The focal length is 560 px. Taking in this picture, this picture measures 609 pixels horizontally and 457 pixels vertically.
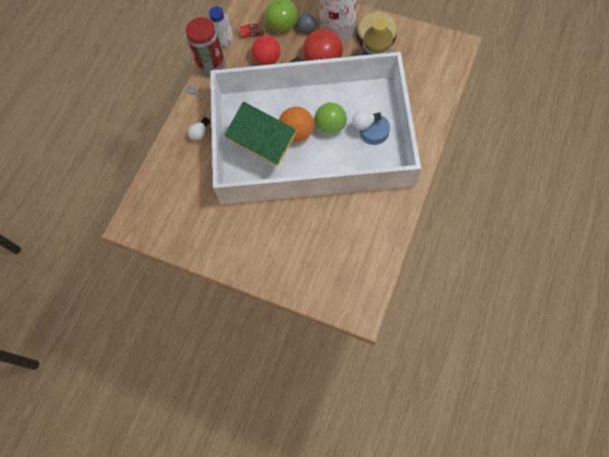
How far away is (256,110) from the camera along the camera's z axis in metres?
1.06

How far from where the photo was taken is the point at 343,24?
1173 millimetres

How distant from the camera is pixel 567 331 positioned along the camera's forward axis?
161.3 centimetres

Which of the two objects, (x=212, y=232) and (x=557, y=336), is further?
(x=557, y=336)

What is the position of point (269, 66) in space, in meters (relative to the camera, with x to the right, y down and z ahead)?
(-0.070, -0.323, 1.119)

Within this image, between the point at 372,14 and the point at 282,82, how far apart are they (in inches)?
9.81

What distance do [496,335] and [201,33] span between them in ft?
3.75

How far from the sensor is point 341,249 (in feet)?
3.45

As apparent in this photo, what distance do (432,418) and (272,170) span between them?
2.862 feet

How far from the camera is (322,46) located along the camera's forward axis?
1.13m

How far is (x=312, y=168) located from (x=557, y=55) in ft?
4.24

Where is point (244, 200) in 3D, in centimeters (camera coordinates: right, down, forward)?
(-11.8, -5.4, 109.0)

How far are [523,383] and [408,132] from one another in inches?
34.87

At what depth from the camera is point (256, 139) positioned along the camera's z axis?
1054mm

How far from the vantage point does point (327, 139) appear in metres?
1.14

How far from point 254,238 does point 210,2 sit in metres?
1.38

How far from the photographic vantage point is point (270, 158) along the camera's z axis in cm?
105.0

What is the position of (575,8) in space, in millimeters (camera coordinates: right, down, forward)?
(970, -786, 2022)

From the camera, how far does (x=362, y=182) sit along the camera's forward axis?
41.63 inches
